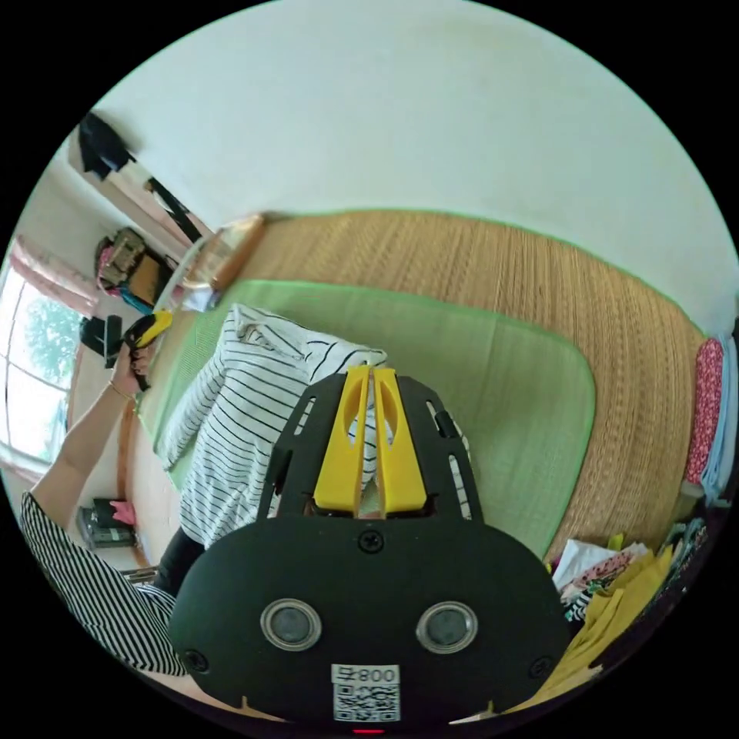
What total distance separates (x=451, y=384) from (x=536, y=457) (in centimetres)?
29.2

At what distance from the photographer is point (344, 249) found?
2.643ft

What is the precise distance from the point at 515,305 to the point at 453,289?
0.201 metres

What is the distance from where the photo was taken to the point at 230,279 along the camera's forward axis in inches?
38.44

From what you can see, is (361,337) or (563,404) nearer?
(563,404)

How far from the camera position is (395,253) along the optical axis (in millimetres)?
724

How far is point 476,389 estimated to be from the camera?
0.521 metres

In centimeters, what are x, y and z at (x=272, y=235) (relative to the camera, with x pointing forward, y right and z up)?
(100.4, -57.3, 80.6)

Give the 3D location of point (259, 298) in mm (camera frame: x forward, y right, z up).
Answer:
(876, -525, 363)

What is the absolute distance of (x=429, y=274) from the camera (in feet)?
2.176

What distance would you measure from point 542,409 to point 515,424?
0.284ft

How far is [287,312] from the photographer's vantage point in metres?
0.788

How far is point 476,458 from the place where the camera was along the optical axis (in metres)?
0.467

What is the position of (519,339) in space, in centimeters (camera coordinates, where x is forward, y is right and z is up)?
(52.0, 41.1, 10.7)

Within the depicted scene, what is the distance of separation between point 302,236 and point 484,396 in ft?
3.516

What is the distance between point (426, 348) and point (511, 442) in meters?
0.335

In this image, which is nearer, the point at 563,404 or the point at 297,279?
the point at 563,404

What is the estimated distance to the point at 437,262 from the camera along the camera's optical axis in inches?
26.29

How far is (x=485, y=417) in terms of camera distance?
1.618 ft

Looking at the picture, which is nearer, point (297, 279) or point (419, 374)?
point (419, 374)

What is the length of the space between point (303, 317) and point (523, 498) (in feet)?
2.845
